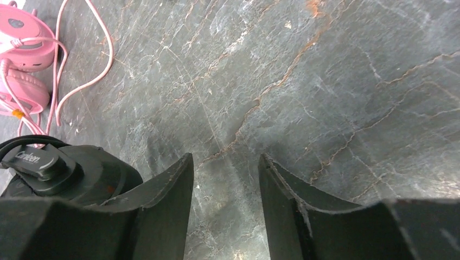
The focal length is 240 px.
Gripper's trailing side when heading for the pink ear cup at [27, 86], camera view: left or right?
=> Right.
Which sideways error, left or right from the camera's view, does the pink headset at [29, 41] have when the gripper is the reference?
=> Left.
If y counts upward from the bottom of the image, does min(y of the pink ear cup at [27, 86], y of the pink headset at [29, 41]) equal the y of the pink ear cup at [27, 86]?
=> Yes.
